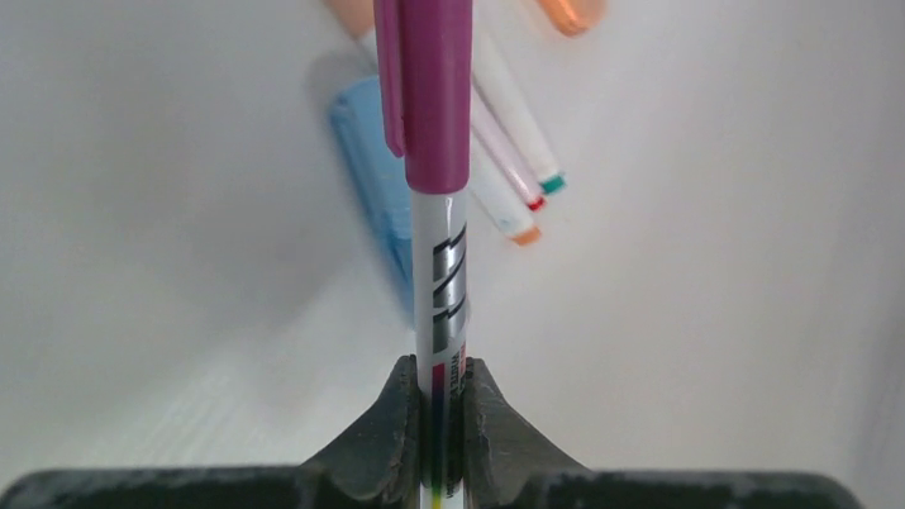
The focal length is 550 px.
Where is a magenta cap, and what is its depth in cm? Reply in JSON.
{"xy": [442, 57], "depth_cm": 7.7}
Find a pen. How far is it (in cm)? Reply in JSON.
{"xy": [438, 104], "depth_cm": 8.1}
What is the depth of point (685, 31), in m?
0.276
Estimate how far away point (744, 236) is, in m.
0.318
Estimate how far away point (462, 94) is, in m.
0.082
